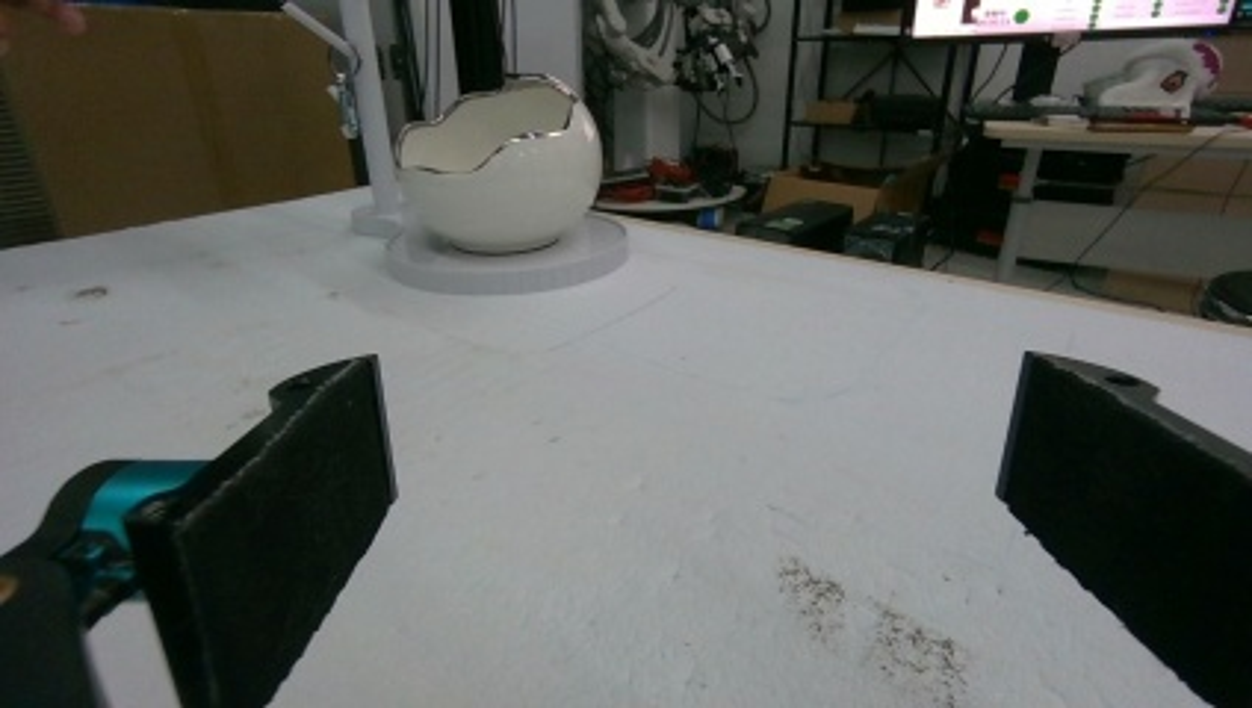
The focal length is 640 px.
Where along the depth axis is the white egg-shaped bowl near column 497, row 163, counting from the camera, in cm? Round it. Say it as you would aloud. Thirty-seven centimetres
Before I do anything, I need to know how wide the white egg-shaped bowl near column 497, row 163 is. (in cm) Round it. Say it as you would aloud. Twelve centimetres
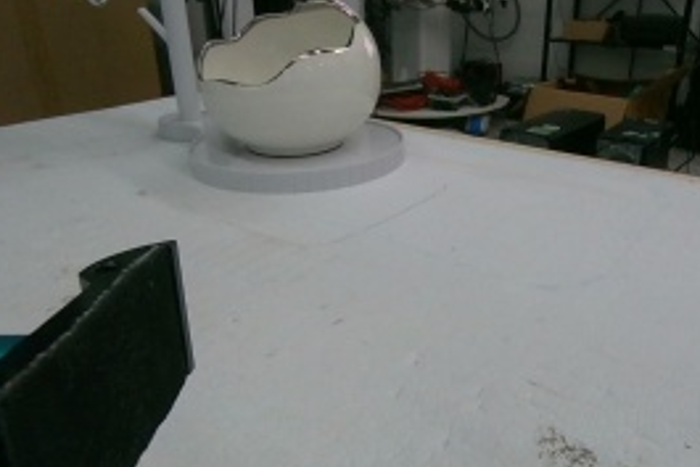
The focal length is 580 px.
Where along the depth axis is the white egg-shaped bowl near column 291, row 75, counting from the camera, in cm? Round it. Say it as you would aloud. Thirty-seven centimetres
